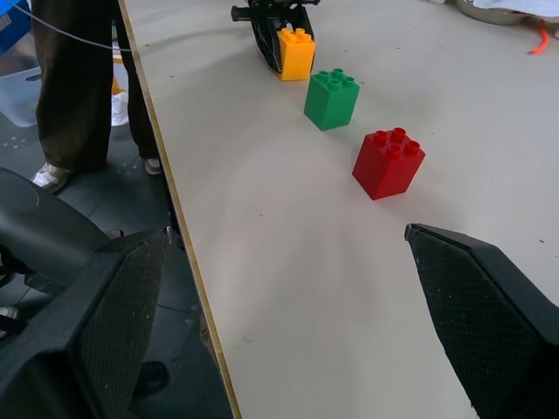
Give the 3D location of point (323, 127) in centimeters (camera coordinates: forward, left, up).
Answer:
(29.8, -4.1, 6.8)

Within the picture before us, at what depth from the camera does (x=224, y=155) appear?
26.4 cm

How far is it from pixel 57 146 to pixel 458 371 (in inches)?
46.60

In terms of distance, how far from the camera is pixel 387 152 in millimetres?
226

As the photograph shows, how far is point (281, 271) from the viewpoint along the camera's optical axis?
19.9 cm

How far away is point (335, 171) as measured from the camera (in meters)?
0.264

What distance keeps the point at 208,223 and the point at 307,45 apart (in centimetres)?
21.3

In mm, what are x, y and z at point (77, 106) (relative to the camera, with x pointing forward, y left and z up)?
(956, 549, 281)

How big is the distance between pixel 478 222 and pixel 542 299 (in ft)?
0.656

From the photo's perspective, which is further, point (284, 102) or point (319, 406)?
point (284, 102)

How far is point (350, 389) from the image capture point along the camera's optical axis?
0.158 m

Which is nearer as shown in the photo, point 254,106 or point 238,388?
point 238,388

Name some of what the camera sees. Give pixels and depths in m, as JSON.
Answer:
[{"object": "red cube", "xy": [387, 161], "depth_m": 0.225}]

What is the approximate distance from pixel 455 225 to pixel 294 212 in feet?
0.363

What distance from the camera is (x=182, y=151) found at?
0.863 feet

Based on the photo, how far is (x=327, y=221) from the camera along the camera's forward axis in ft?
0.751

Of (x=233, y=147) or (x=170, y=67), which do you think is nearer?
(x=233, y=147)

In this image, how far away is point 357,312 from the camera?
0.610 feet
